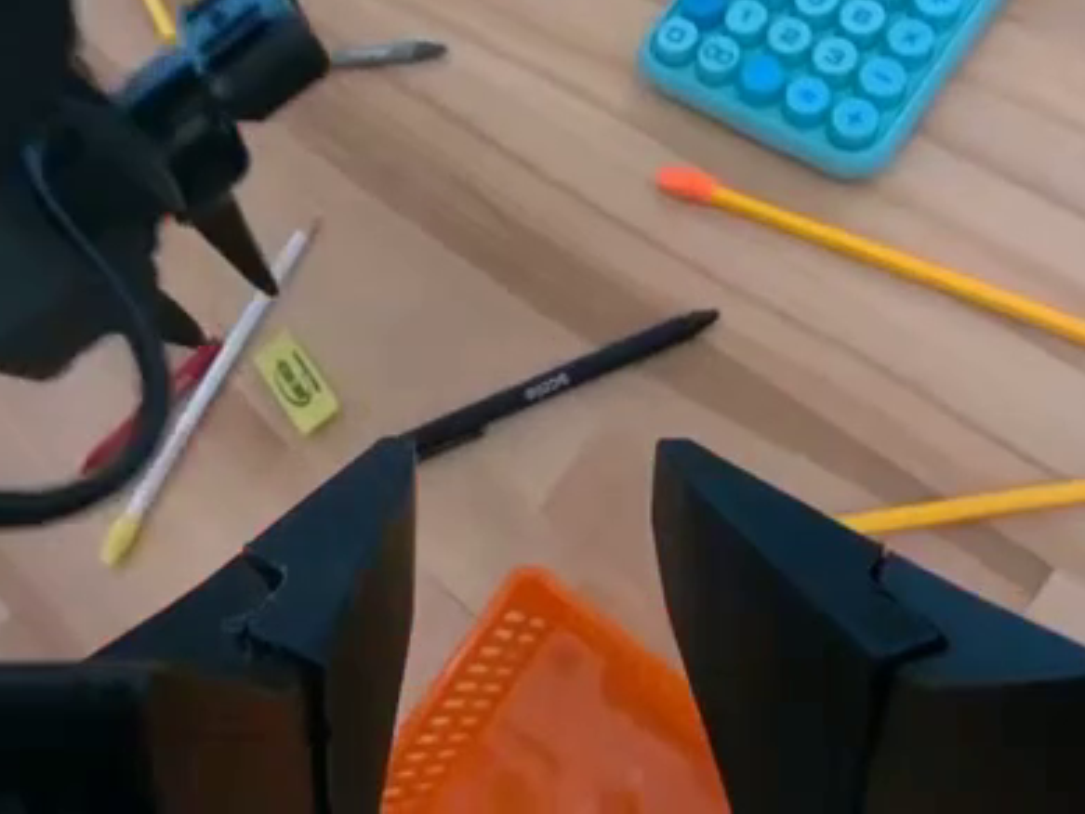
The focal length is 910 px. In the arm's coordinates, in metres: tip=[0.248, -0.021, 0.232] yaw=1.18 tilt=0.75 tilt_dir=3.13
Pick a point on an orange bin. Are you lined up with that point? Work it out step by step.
Orange bin: pixel (556, 726)
Going straight down, the gripper lands at: (700, 576)
Offset right in the image ≈ -0.054 m
Offset up in the image ≈ -0.053 m
Image right, in the arm's axes = (cos(yaw), sin(yaw)) = (cos(1.18), sin(1.18)) = (0.381, 0.925)
Image up, in the arm's axes = (-sin(yaw), cos(yaw)) = (-0.925, 0.381)
Move = offset right × image right + offset up × image up = -0.054 × (0.381, 0.925) + (-0.053) × (-0.925, 0.381) = (0.028, -0.070) m
Goal = tip + move = (0.248, -0.021) + (0.028, -0.070) = (0.276, -0.091) m
Length of the move = √(0.028² + (-0.070)²) = 0.075 m
Lined up (within 0.02 m)? 0.075 ≥ 0.02, so no
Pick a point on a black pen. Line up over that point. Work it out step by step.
Black pen: pixel (461, 425)
Going straight down, the gripper lands at: (700, 576)
Offset right in the image ≈ -0.088 m
Offset up in the image ≈ 0.060 m
Image right, in the arm's axes = (cos(yaw), sin(yaw)) = (cos(1.18), sin(1.18)) = (0.381, 0.925)
Image up, in the arm's axes = (-sin(yaw), cos(yaw)) = (-0.925, 0.381)
Move = offset right × image right + offset up × image up = -0.088 × (0.381, 0.925) + 0.060 × (-0.925, 0.381) = (-0.089, -0.059) m
Goal = tip + move = (0.248, -0.021) + (-0.089, -0.059) = (0.159, -0.080) m
Length of the move = √((-0.089)² + (-0.059)²) = 0.107 m
Lined up to begin with (within 0.02 m)? 0.107 ≥ 0.02, so no
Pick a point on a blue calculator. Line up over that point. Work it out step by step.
Blue calculator: pixel (829, 15)
Going straight down, the gripper lands at: (700, 576)
Offset right in the image ≈ 0.069 m
Offset up in the image ≈ 0.211 m
Image right, in the arm's axes = (cos(yaw), sin(yaw)) = (cos(1.18), sin(1.18)) = (0.381, 0.925)
Image up, in the arm's axes = (-sin(yaw), cos(yaw)) = (-0.925, 0.381)
Move = offset right × image right + offset up × image up = 0.069 × (0.381, 0.925) + 0.211 × (-0.925, 0.381) = (-0.169, 0.144) m
Goal = tip + move = (0.248, -0.021) + (-0.169, 0.144) = (0.079, 0.123) m
Length of the move = √((-0.169)² + 0.144²) = 0.222 m
Lined up to begin with (within 0.02 m)? 0.222 ≥ 0.02, so no
